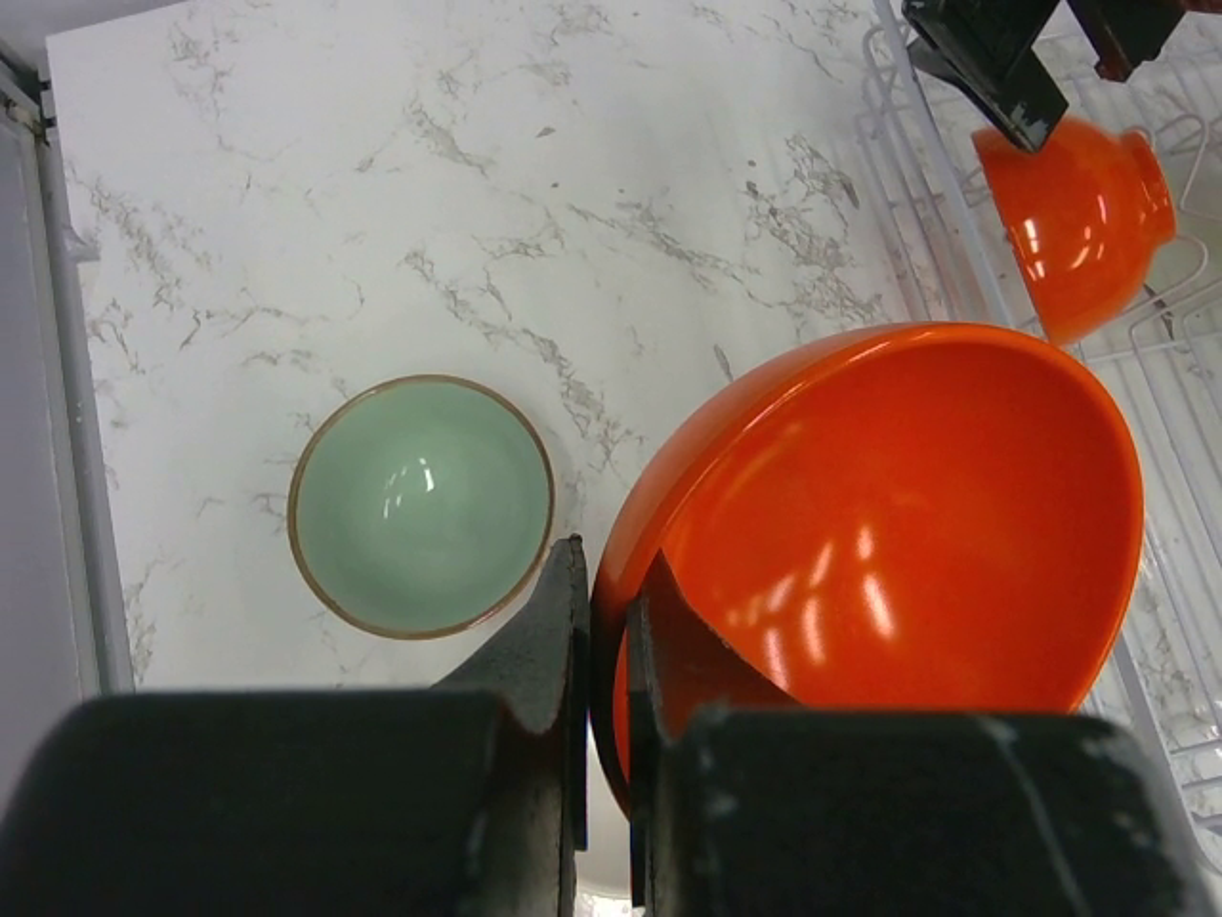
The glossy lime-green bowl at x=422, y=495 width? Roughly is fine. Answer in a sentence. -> From the image, the width of the glossy lime-green bowl at x=422, y=495 is estimated at 12 centimetres.
